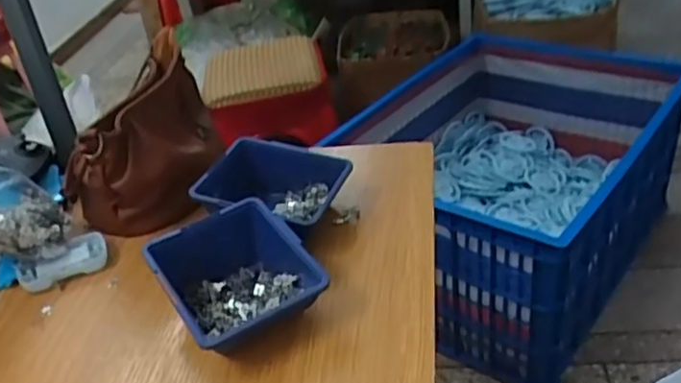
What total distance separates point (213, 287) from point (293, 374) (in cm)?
12.6

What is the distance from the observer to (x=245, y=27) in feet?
6.412

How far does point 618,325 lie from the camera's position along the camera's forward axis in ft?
4.608

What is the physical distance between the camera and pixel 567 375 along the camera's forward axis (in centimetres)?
131.7

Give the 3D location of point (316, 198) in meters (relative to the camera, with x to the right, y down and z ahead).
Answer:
(-0.026, 0.007, 0.696)

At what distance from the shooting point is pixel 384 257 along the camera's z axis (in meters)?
0.634

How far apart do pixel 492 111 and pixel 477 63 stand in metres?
0.137

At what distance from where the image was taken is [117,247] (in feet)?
2.335

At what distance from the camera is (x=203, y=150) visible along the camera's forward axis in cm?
75.6

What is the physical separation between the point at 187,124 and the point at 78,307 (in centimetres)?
24.0

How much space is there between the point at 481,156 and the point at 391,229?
3.513ft

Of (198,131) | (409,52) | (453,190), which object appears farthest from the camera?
(409,52)

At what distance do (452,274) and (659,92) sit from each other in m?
0.696

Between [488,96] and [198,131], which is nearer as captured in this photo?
[198,131]

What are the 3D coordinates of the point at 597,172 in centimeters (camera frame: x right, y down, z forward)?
(65.4, -4.9, 166.2)

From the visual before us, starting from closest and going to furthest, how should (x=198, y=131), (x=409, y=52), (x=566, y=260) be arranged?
1. (x=198, y=131)
2. (x=566, y=260)
3. (x=409, y=52)

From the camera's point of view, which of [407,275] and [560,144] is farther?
[560,144]

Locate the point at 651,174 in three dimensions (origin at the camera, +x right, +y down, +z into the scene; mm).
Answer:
(701, -39, 1473)

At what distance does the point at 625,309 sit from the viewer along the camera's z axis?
4.741 ft

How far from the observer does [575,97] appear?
1678mm

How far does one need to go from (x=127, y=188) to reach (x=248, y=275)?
0.164 m

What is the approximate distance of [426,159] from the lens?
772 mm

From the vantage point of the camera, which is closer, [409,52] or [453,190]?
[453,190]
